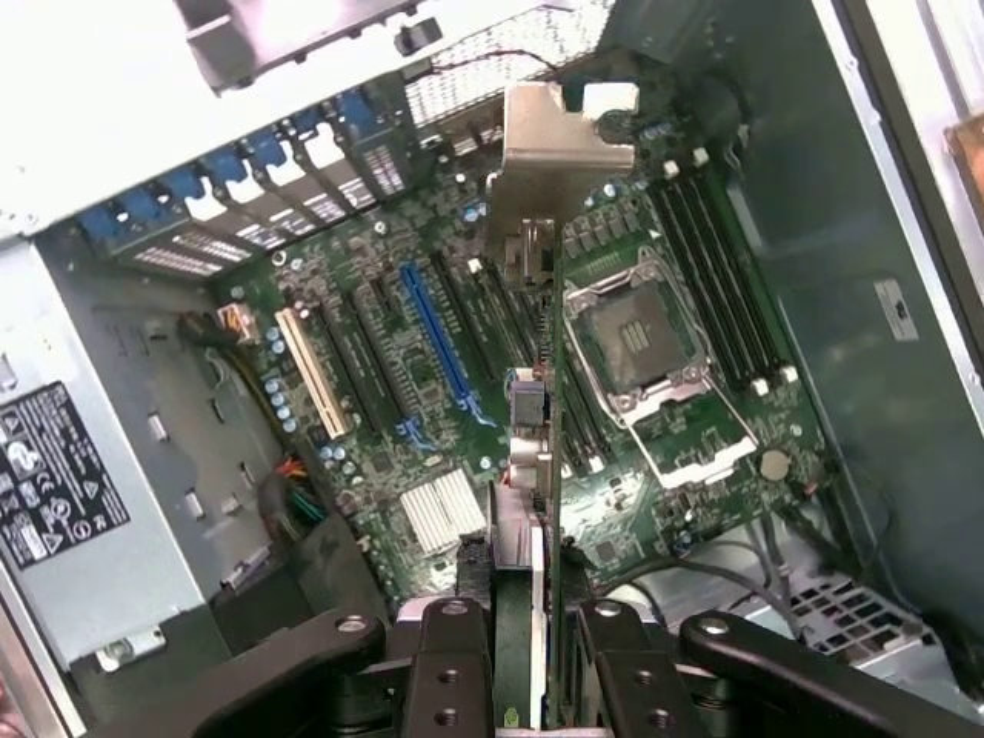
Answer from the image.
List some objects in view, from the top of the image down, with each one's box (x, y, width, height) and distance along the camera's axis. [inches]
metal computer case: [0, 0, 984, 661], 11.6 in
silver metal bracket: [174, 0, 243, 94], 14.7 in

